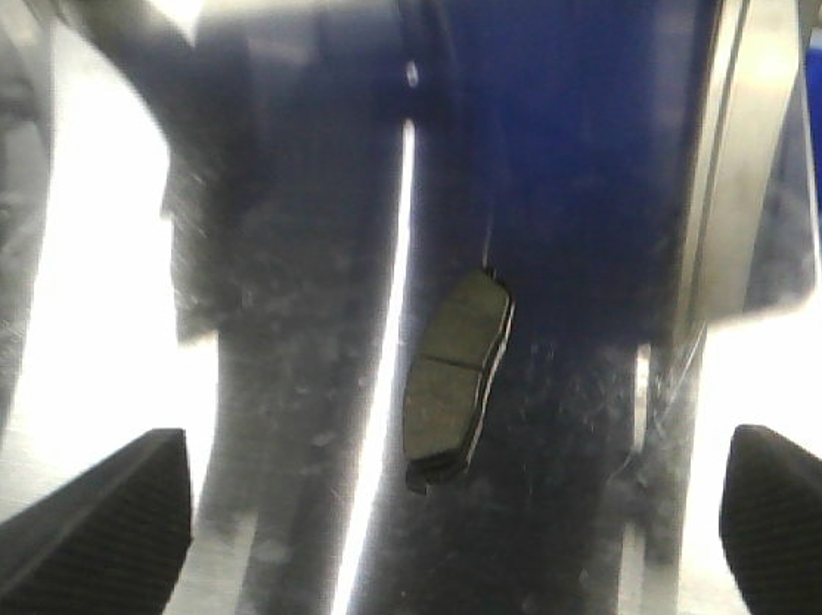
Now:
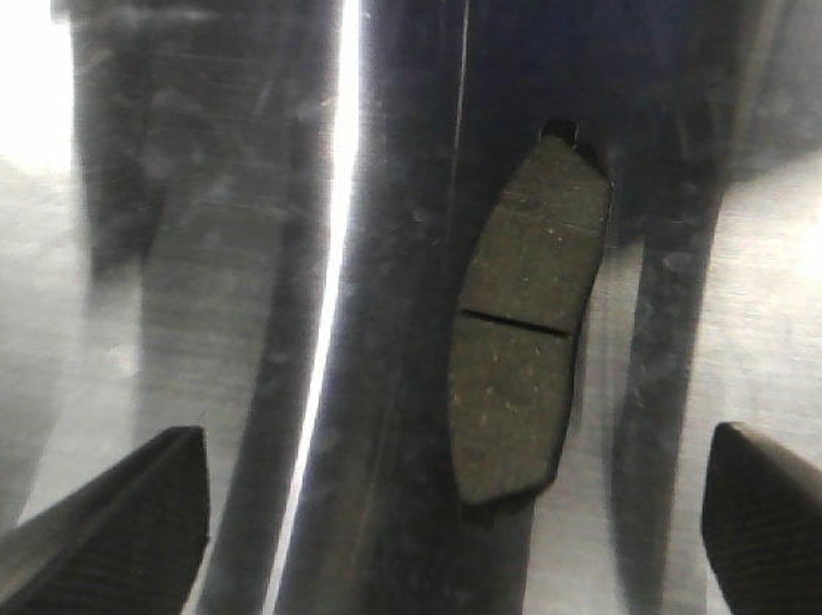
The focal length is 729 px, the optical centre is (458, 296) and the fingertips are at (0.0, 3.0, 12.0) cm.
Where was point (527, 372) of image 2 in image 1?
[452, 386]
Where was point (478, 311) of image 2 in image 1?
[427, 355]
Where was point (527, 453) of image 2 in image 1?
[448, 431]
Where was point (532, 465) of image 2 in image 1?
[451, 437]
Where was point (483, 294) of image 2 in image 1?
[430, 346]
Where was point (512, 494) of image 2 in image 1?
[438, 455]
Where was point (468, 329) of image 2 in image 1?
[420, 363]
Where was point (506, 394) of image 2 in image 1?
[439, 398]
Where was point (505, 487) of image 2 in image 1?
[433, 450]
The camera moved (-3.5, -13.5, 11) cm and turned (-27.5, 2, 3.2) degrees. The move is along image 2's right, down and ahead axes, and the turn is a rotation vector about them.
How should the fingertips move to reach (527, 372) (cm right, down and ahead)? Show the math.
Match in image 1: (452, 386)
Lens distortion: small
Without the rotation = (452, 386) rotated by (27.5, -2, -3.2) degrees = (420, 25)
Parallax in y = 25 - 372 = -347 px
Pixels from centre = 25 - 296 = -271 px
Depth = (focal length * move down - pixels from centre * move ahead) / parallax = (729 * (-13.5) - (-271) * 11) / (-347) = (-9841.5 - (-2981)) / (-347) = -6860.5 / (-347) = 19.8 cm
Right of the camera = (x - centre x) * depth / focal length = (527 - 458) * 19.8 / 729 = 1.9 cm
Down from the camera = (y - centre y) * depth / focal length = (372 - 296) * 19.8 / 729 = 2.1 cm
From the fingertips = (right, down, depth) - fingertips = (1.9, 2.1, 19.8) - (0.0, 3.0, 12.0) = (1.9, -0.9, 7.8) cm
Between the fingers? no
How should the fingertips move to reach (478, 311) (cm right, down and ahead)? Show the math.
Match in image 1: (427, 355)
Lens distortion: small
Without the rotation = (427, 355) rotated by (27.5, -2, -3.2) degrees = (391, -9)
Parallax in y = -9 - 311 = -320 px
Pixels from centre = -9 - 296 = -305 px
Depth = (focal length * move down - pixels from centre * move ahead) / parallax = (729 * (-13.5) - (-305) * 11) / (-320) = (-9841.5 - (-3355)) / (-320) = -6486.5 / (-320) = 20.3 cm
Right of the camera = (x - centre x) * depth / focal length = (478 - 458) * 20.3 / 729 = 0.6 cm
Down from the camera = (y - centre y) * depth / focal length = (311 - 296) * 20.3 / 729 = 0.4 cm
From the fingertips = (right, down, depth) - fingertips = (0.6, 0.4, 20.3) - (0.0, 3.0, 12.0) = (0.6, -2.6, 8.3) cm
Between the fingers? no
